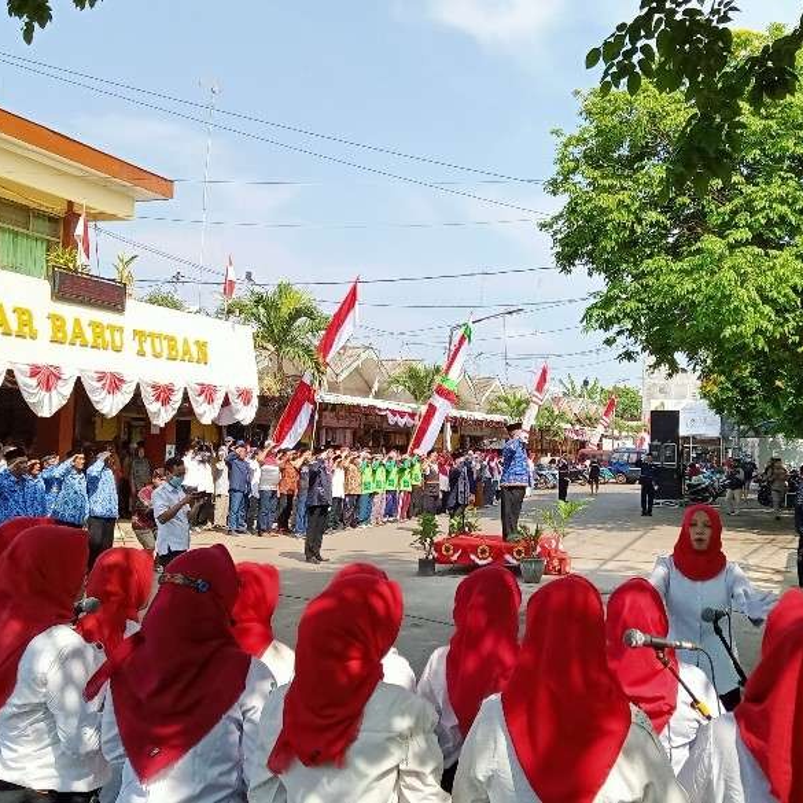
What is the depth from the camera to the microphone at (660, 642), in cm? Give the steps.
Edge pixels: (622, 640), (696, 645)
Real size across the view ≈ 23.0 cm
Size in pixels = sqrt((696 - 622)^2 + (645 - 640)^2) = 74 px
Focal length ≈ 1060 px
Depth = focal length * real size / size in pixels = 1060 * 23.0 / 74 = 329.5 cm
